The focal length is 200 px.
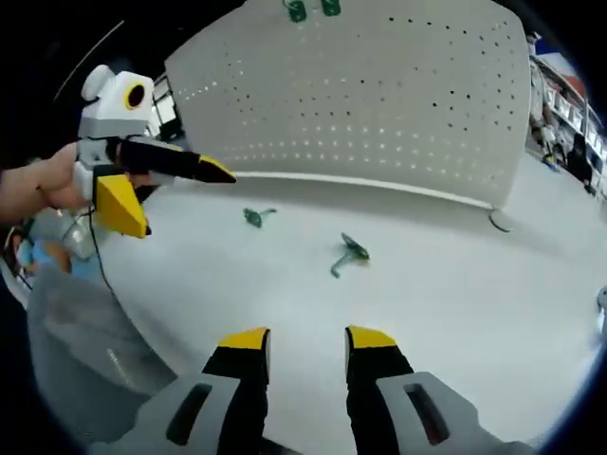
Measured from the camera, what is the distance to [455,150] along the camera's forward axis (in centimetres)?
22.2

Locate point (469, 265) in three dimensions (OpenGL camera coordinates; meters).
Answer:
(0.199, -0.038, -0.185)

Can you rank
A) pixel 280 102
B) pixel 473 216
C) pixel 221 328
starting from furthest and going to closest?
pixel 280 102 > pixel 473 216 > pixel 221 328

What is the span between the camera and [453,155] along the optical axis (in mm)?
229

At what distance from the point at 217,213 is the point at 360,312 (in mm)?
297

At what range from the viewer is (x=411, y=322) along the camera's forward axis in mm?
160

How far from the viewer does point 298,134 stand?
321mm

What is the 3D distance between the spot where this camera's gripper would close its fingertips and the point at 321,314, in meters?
0.062

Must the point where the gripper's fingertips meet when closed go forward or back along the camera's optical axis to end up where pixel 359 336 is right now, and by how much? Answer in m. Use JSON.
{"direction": "back", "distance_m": 0.038}

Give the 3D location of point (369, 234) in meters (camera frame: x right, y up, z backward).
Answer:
(0.080, 0.000, -0.251)

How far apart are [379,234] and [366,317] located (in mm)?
114

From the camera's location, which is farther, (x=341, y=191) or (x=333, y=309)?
(x=341, y=191)

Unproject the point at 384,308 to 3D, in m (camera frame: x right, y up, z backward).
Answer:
(0.076, -0.072, -0.177)

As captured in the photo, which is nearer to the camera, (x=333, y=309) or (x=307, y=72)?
(x=333, y=309)

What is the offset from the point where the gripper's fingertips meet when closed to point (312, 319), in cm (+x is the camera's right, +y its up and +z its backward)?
(-0.6, -2.7, -5.4)

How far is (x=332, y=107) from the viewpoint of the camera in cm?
26.3

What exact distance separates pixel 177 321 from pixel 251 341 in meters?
0.182

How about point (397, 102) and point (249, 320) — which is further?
point (397, 102)

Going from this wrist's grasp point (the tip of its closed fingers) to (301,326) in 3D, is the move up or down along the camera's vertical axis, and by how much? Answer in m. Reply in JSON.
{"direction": "down", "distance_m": 0.033}

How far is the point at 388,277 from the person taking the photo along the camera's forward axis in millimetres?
201

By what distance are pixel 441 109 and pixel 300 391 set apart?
368 mm

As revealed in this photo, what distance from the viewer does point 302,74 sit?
0.237 meters

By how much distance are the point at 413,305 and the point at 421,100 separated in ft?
0.865

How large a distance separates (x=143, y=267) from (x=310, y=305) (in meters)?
0.312

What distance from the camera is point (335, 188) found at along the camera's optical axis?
1.120 feet

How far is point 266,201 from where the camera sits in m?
0.345

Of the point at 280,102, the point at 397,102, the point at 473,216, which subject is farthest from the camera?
the point at 280,102
